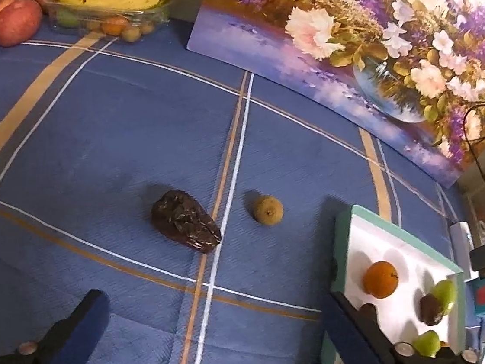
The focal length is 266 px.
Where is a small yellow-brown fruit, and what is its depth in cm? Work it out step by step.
Position in the image: (269, 210)
Edge pixels: (267, 195), (267, 225)
Span in the image = 225 - 195 = 30 px
Real span ~ 2.5 cm
Depth = focal length * real span / span in the image = 266 * 2.5 / 30 = 22.2 cm
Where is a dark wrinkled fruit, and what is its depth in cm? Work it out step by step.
Position in the image: (186, 223)
Edge pixels: (158, 198), (214, 249)
Span in the image = sqrt((214 - 158)**2 + (249 - 198)**2) = 76 px
Real span ~ 5.4 cm
Depth = focal length * real span / span in the image = 266 * 5.4 / 76 = 18.9 cm
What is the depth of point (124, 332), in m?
0.162
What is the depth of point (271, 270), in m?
0.215
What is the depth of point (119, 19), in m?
0.264
